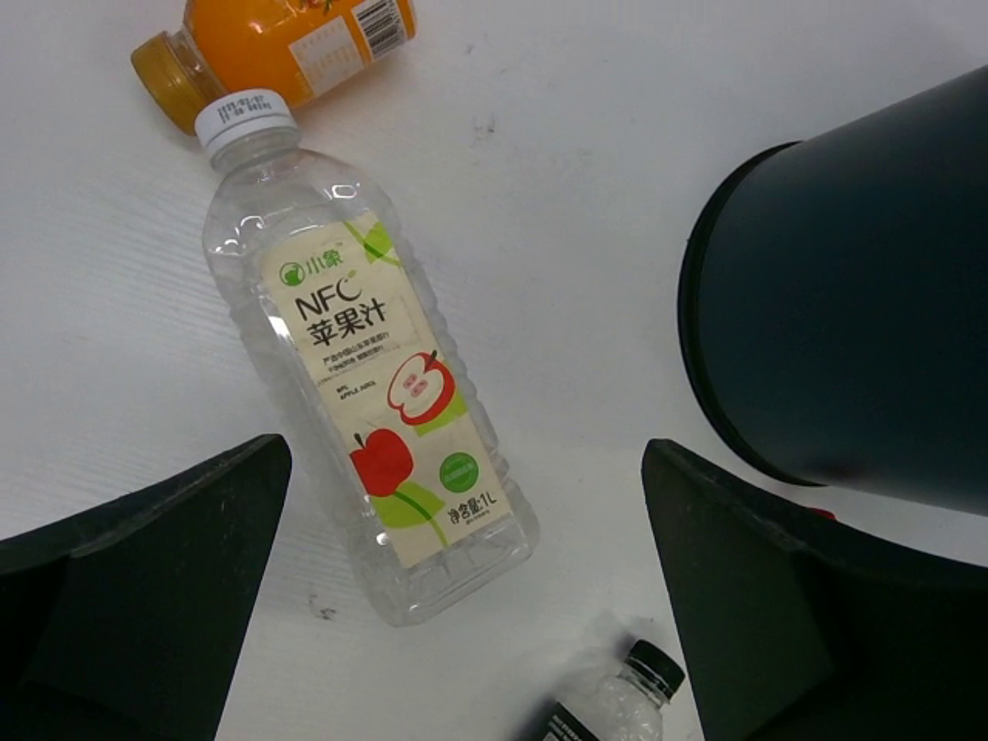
In photo terms, if a rope tied to the orange bottle at pixel x=294, y=47 is pulled leftwards, does the orange bottle at pixel x=294, y=47 move away from the centre or toward the centre?
A) toward the centre
B) away from the centre
B
Seen from the wrist camera, if the arm fetches the apple-label bottle at pixel x=324, y=286 and brings it back to the gripper's starting point, is the trip out a move to the left?
A) yes
B) no
A
